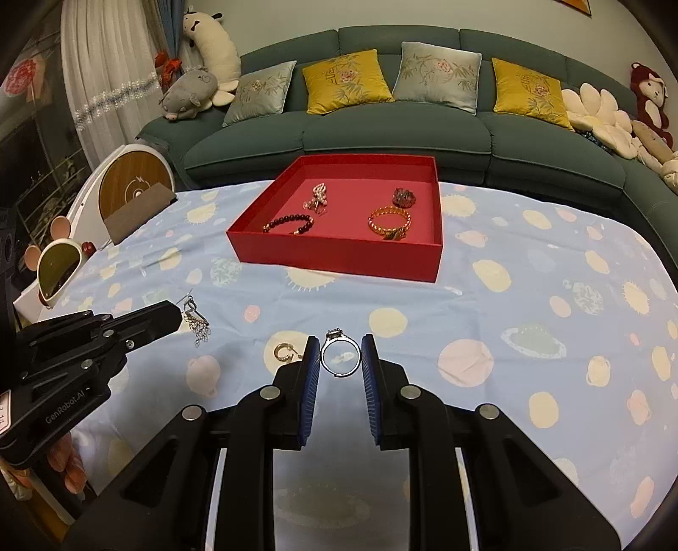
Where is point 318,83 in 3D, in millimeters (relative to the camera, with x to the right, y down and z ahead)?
(-104, -969, 1058)

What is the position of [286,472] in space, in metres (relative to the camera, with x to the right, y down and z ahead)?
(-0.038, 0.143, 0.146)

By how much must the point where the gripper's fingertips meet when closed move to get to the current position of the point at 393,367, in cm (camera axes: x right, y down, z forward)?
(1.9, -0.2, -3.6)

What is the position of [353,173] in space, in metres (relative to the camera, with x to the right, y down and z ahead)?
(0.025, -0.180, 0.440)

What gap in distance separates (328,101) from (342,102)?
69 mm

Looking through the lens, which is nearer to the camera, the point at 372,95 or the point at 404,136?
the point at 404,136

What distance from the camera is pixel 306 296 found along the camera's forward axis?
0.867ft

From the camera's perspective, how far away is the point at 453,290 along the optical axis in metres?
0.244

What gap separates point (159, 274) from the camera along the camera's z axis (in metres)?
0.334

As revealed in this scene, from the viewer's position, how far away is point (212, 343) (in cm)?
23.7

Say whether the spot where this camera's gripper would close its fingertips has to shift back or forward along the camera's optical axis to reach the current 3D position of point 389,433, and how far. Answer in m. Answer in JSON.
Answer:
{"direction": "back", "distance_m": 0.064}

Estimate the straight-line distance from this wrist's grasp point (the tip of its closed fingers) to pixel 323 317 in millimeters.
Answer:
117

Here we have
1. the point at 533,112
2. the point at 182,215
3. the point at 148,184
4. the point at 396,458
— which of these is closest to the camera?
the point at 396,458

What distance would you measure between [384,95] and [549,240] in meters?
1.105

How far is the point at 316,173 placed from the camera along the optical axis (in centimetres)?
45.8

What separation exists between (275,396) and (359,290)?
19.2cm

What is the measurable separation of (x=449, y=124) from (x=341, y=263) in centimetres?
83.1

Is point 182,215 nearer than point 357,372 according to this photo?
No

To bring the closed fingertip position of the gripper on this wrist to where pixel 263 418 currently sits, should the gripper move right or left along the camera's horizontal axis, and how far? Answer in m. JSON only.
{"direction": "left", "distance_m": 0.023}

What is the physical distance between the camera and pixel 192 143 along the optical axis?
112.5 cm

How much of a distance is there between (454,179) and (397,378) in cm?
98.3

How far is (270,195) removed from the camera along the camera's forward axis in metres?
0.369

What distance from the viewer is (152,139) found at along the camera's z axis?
101.7 cm

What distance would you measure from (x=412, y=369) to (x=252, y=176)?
3.729 ft

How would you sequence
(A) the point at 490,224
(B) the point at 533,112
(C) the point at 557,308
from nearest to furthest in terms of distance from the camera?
(C) the point at 557,308 < (A) the point at 490,224 < (B) the point at 533,112

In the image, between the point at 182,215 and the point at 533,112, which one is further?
the point at 533,112

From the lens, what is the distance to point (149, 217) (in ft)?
1.656
